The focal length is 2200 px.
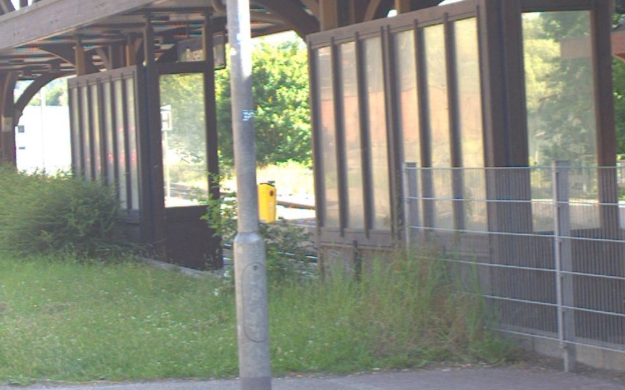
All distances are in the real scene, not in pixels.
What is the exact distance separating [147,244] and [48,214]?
42.7 inches

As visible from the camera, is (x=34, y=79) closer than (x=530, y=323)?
No

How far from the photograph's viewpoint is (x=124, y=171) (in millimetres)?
26026

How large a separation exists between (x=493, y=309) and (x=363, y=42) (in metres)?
4.11

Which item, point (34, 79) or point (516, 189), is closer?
point (516, 189)

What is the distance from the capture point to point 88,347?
46.0ft

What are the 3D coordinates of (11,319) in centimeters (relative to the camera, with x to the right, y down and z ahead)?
(-219, 90, 1589)

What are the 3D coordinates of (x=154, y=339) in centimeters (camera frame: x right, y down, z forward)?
(-102, 93, 1418)

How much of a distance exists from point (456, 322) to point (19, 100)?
2750 cm

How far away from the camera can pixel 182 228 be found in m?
24.3

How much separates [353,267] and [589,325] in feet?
11.3

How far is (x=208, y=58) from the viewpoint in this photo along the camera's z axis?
88.4ft

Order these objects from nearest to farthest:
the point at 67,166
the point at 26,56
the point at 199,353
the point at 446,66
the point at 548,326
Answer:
the point at 199,353
the point at 548,326
the point at 446,66
the point at 67,166
the point at 26,56

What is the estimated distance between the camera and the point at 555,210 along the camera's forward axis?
13050 millimetres

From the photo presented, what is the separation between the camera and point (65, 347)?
14.1m

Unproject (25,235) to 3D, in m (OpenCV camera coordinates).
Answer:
(-3.07, 0.43, 23.44)

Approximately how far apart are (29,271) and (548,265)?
7771 mm

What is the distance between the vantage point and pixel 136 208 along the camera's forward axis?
2286 centimetres

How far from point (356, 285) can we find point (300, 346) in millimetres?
1400

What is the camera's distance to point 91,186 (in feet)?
76.2

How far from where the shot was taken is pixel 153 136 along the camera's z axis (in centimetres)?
2450

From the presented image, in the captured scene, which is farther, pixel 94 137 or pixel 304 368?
pixel 94 137

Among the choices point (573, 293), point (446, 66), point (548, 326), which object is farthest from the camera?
point (446, 66)
